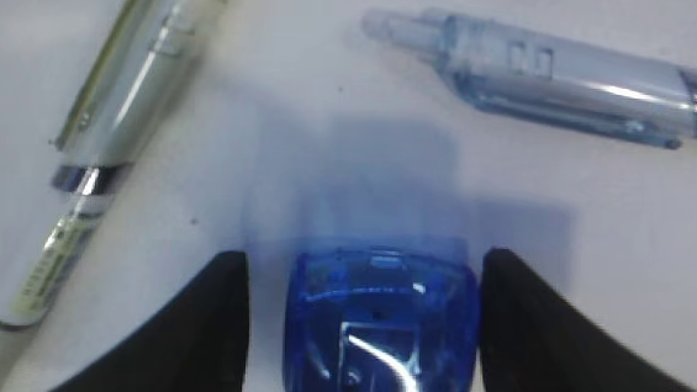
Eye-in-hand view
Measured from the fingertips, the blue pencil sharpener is 1.0 centimetres away.
